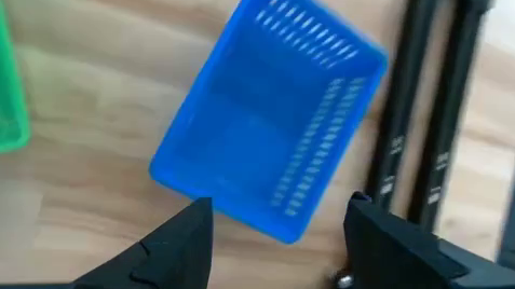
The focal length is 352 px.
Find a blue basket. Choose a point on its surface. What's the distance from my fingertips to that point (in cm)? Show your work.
Where the fingertips would meet: pixel (282, 210), depth ~ 10.9 cm
Blue basket: pixel (267, 106), depth ~ 29.3 cm
Ahead = object depth - fingertip depth = 29.3 - 10.9 = 18.4 cm
Right of the fingertips ~ 0.5 cm
Down from the fingertips ~ -5.5 cm
Distance = sqrt(ahead**2 + right**2 + down**2) = sqrt(18.4**2 + 0.5**2 + (-5.5)**2) = 19.2 cm
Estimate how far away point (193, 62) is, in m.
0.273
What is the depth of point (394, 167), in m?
0.319
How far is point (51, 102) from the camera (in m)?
0.245
